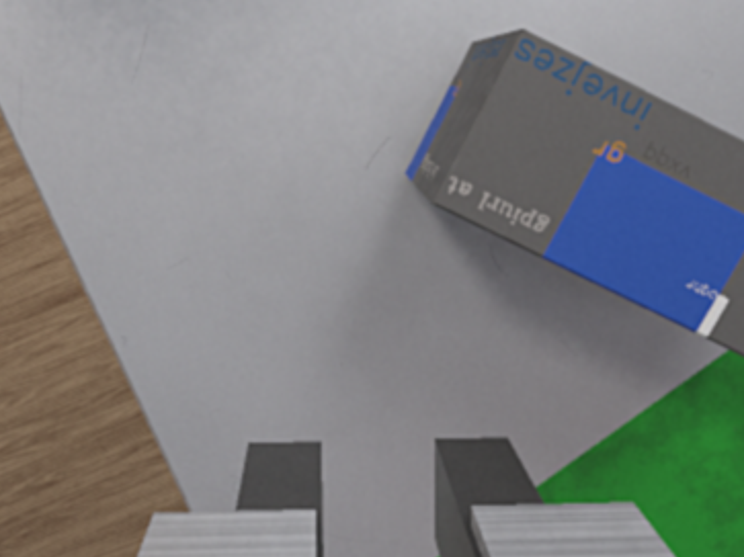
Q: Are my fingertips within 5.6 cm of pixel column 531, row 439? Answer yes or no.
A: no
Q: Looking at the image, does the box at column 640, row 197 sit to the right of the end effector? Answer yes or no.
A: yes
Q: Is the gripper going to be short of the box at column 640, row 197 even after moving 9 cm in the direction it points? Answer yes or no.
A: no
